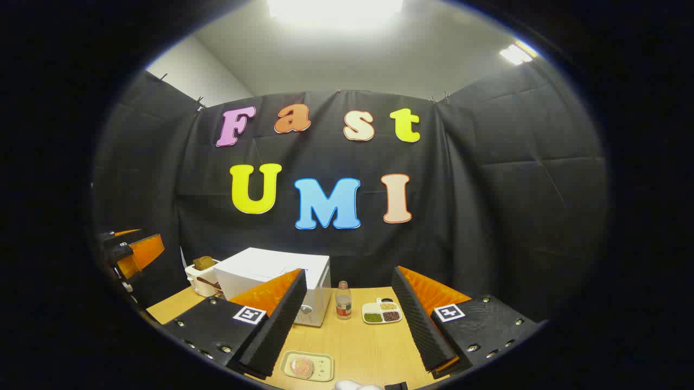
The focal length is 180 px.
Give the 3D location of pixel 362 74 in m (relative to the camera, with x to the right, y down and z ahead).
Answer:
(0.200, -1.892, 1.745)

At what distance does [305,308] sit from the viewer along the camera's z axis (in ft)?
1.408

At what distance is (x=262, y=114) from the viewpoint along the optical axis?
87.2 cm

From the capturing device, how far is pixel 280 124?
34.59 inches

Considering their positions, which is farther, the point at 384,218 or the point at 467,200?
the point at 384,218

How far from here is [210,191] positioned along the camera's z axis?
81.0 centimetres

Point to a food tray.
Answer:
(307, 366)

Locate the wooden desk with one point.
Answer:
(358, 346)

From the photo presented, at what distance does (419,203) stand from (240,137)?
115.1 centimetres

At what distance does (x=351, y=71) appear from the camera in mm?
1709

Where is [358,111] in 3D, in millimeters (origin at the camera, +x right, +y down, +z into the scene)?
(67, -598, 920)

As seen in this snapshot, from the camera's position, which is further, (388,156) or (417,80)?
(417,80)

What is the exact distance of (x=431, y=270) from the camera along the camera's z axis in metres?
0.839

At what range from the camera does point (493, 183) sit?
53.8 centimetres

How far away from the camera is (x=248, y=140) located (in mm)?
862

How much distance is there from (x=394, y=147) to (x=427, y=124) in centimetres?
32.4

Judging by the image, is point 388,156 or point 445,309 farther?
point 388,156

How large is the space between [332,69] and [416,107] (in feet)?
5.269

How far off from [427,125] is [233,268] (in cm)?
130.4
